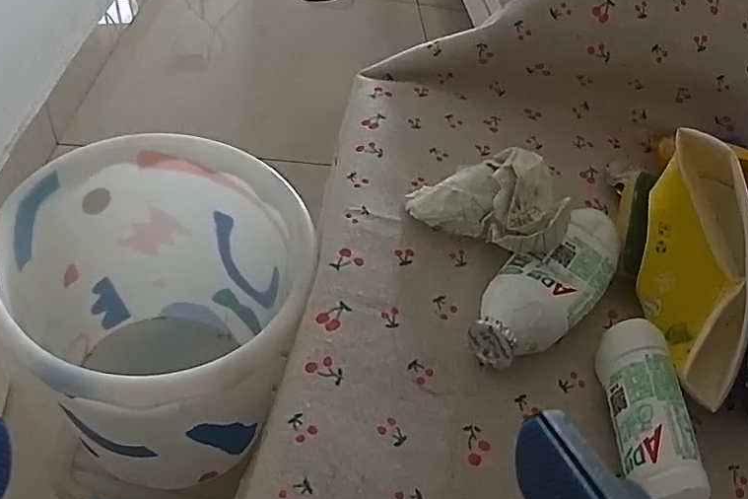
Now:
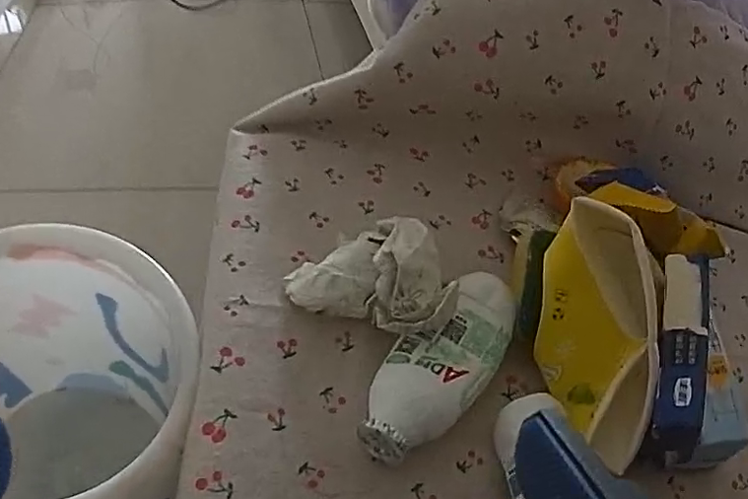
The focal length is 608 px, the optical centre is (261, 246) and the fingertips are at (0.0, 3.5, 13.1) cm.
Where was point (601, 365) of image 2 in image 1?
[699, 301]
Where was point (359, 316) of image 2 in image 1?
[474, 234]
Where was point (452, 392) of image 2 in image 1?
[561, 306]
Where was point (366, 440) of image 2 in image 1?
[476, 341]
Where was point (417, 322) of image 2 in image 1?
[530, 236]
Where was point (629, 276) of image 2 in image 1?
[728, 220]
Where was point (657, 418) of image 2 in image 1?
out of view
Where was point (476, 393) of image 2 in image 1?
[582, 313]
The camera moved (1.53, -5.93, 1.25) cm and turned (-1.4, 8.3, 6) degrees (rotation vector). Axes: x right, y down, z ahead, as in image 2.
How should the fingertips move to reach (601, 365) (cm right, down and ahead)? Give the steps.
Match in image 1: (699, 301)
Lens distortion: too large to triangulate
Depth ≈ 26.2 cm
Right of the camera ≈ 16.8 cm
Down from the camera ≈ 5.9 cm
Offset = (right, down, depth) - fingertips = (16.8, 5.9, 26.2) - (0.0, 3.5, 13.1) = (16.8, 2.4, 13.1) cm
Is that point where the fingertips would close? no
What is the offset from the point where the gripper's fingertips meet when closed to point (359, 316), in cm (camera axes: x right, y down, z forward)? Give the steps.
Match in image 1: (474, 234)
Lens distortion: small
Without the rotation = (474, 234) rotated by (1.4, -8.3, -6) degrees = (377, 203)
Parallax in y = 203 - 316 = -113 px
Pixels from centre = 203 - 246 = -43 px
Depth = (focal length × move down - pixels from centre × move ahead) / parallax = (608 × (-5.93) - (-43) × 1.25) / (-113) = (-3605.44 - (-53.75)) / (-113) = -3551.69 / (-113) = 31.4 cm
Right of the camera = (x - centre x) × depth / focal length = (359 - 261) × 31.4 / 608 = 5.1 cm
Down from the camera = (y - centre y) × depth / focal length = (316 - 246) × 31.4 / 608 = 3.6 cm
Offset = (right, down, depth) - fingertips = (5.1, 3.6, 31.4) - (0.0, 3.5, 13.1) = (5.1, 0.1, 18.3) cm
Is that point where the fingertips would close? no
